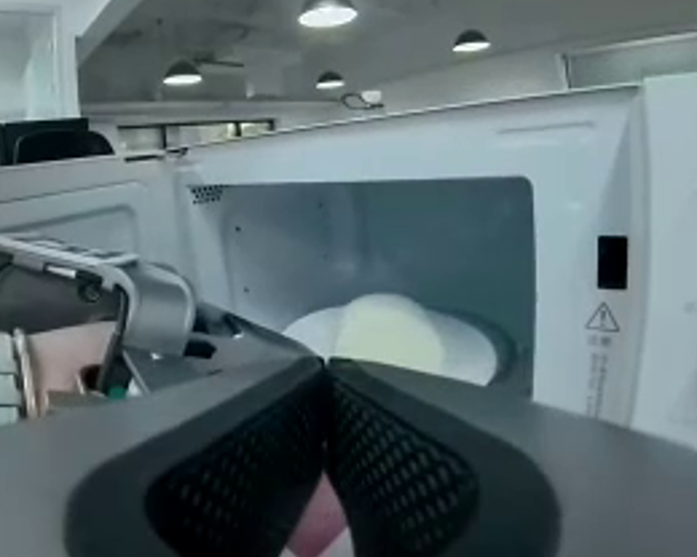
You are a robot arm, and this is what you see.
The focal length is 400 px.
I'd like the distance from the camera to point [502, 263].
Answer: Roughly 44.4 centimeters from the viewpoint.
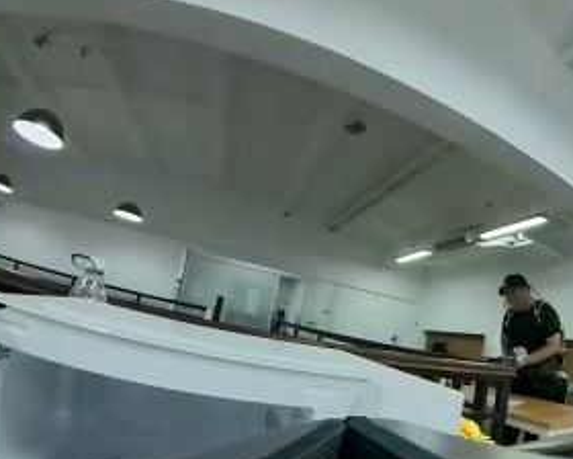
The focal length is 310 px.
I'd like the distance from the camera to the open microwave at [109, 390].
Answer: Roughly 41.9 centimeters from the viewpoint.
